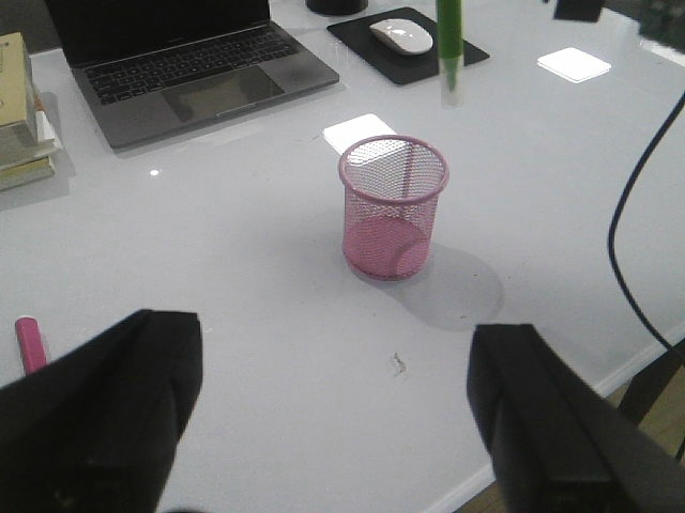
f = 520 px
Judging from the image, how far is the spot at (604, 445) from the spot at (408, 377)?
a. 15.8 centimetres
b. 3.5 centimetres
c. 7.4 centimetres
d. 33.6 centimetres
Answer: d
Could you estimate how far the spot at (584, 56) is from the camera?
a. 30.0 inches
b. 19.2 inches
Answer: a
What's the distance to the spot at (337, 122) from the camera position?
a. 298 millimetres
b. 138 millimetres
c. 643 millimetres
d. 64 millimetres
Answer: c
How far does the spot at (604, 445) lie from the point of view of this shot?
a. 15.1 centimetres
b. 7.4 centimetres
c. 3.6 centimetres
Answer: b
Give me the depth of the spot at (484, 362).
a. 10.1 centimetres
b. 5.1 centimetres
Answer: a
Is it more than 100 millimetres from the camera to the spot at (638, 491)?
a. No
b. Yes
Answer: a
